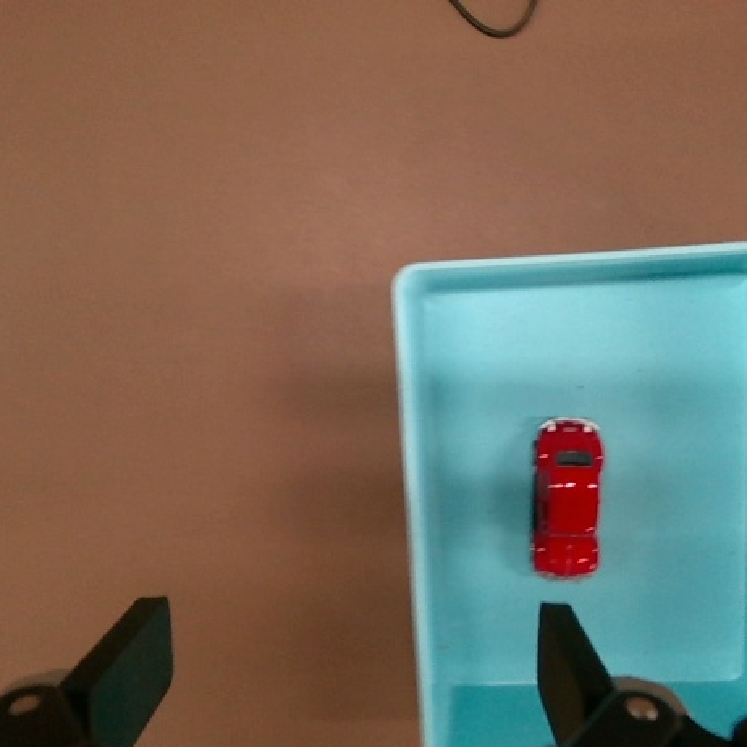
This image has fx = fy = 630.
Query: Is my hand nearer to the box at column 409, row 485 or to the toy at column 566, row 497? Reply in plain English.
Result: That would be the box.
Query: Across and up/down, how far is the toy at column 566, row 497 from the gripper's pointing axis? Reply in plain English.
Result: Go 120 mm to the right and 37 mm down.
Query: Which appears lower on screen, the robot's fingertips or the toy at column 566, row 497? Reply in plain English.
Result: In the image, the robot's fingertips appear lower than the toy at column 566, row 497.
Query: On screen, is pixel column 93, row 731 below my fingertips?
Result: Yes.
